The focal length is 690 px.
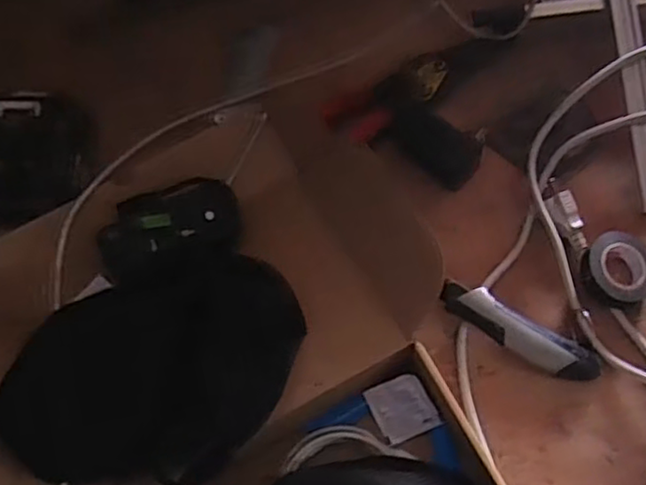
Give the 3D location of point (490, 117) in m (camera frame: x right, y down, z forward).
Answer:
(0.167, -0.124, 0.683)

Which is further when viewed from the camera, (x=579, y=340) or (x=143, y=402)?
(x=579, y=340)

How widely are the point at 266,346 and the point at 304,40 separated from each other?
13.98 inches

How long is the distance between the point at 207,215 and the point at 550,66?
0.354 metres

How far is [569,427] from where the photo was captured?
537 mm

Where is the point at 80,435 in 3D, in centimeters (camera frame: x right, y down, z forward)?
(-15.5, 12.7, 47.6)

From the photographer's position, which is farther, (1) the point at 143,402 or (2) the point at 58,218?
(2) the point at 58,218

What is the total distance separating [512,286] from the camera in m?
0.591

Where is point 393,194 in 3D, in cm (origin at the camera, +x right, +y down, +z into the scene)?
(5.8, -3.9, 57.1)

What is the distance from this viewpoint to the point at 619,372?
1.783 ft

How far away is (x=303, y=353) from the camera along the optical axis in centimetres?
52.9

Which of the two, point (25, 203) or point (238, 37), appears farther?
point (238, 37)

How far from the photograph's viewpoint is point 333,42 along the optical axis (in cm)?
71.2

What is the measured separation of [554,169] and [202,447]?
383 mm

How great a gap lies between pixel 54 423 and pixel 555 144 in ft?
1.506

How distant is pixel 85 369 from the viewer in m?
0.481

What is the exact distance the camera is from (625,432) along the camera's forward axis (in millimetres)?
529

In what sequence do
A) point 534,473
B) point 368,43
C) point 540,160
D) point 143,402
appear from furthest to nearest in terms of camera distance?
1. point 368,43
2. point 540,160
3. point 534,473
4. point 143,402

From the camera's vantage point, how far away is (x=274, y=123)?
631mm

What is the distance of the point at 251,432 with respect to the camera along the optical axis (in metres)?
0.476

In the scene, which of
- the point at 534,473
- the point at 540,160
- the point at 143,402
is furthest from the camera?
the point at 540,160

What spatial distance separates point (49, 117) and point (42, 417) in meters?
0.280

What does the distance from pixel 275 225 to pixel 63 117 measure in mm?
211
